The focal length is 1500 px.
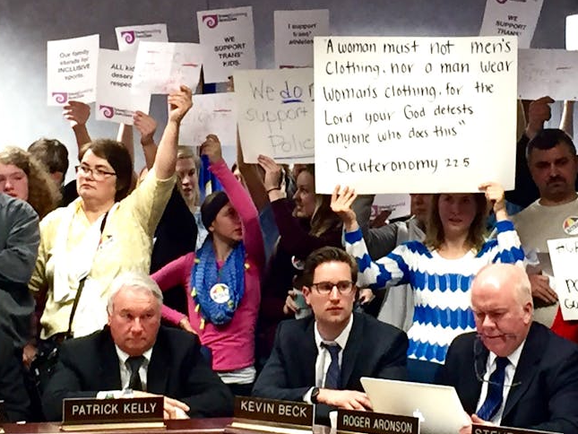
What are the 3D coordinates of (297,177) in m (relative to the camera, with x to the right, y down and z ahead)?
(0.03, -0.15, 5.76)

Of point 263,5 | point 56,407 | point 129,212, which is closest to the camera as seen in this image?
point 56,407

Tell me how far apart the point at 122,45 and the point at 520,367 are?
9.89ft

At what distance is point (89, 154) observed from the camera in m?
5.05

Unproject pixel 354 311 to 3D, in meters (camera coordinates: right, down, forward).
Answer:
(0.19, 0.28, 4.43)

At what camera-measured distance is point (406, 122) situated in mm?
4879

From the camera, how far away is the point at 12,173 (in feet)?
19.1

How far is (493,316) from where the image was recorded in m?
3.87

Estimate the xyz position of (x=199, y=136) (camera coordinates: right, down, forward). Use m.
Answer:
(-0.36, -0.32, 6.03)

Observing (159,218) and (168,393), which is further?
(159,218)

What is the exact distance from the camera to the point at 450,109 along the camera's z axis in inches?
191

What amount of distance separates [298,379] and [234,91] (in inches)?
68.1

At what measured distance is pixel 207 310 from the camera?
520cm

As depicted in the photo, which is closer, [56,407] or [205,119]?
[56,407]

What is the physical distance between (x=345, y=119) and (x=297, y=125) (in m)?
0.54

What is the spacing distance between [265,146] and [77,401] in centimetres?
223

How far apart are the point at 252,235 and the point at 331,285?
36.5 inches

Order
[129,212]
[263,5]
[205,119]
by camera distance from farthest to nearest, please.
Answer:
[263,5]
[205,119]
[129,212]

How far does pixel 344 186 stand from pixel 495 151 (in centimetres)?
51

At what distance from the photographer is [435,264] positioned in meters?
4.62

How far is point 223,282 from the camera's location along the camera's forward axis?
5.20 m

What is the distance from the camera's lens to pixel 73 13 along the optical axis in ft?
29.1

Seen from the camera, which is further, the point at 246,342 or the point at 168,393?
the point at 246,342
